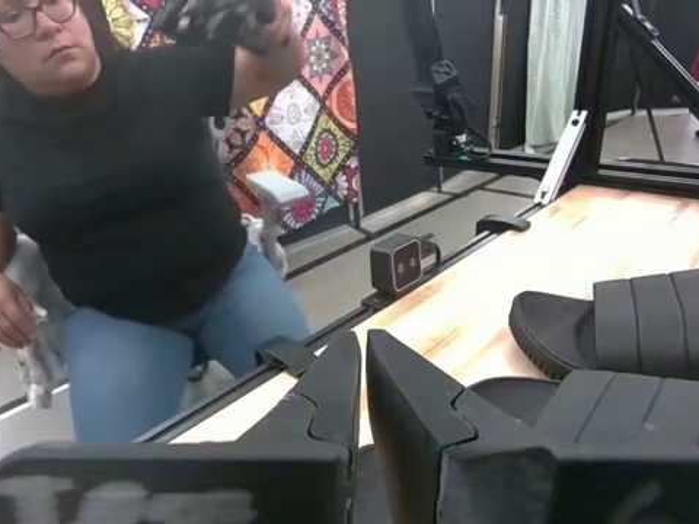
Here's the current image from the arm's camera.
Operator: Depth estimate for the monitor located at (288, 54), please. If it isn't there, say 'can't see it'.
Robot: can't see it
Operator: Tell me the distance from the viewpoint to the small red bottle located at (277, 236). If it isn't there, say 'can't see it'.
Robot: can't see it
Operator: what is distance of the spot at (261, 153) to the camera
Robot: Close to 221.5 cm.
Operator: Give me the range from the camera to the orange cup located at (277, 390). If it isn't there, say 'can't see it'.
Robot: can't see it
Operator: How far does the camera sit from the person located at (127, 219)? If it isn't there, say 'can't see it'.
Robot: The person located at (127, 219) sits about 55.8 cm away.
Operator: What distance is the spot at (520, 431) from the camera at?
Robot: Roughly 6.4 cm.
